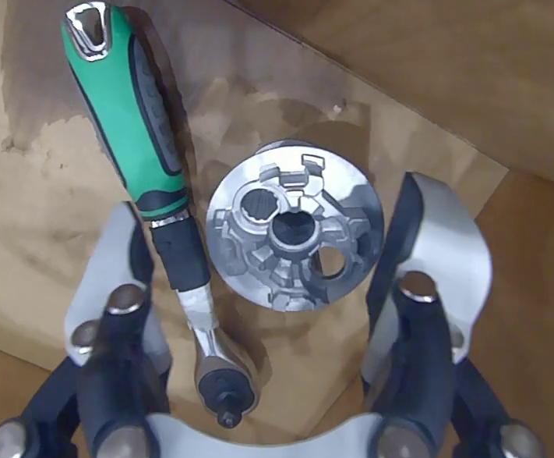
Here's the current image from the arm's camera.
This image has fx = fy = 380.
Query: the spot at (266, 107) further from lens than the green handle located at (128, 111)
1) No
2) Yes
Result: 2
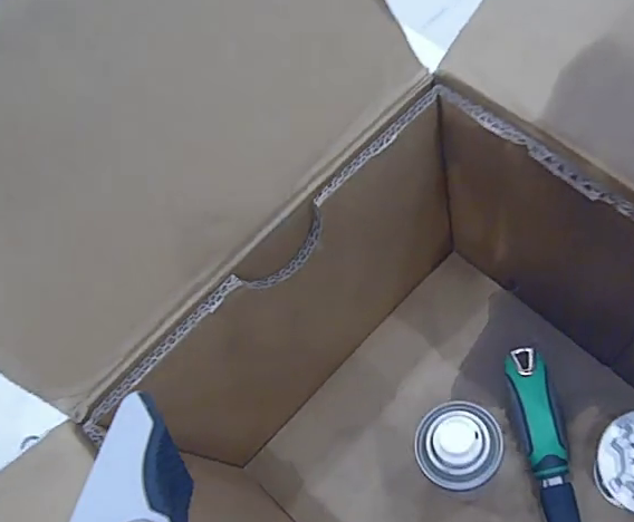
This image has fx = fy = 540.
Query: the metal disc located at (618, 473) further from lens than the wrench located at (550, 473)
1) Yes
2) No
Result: 2
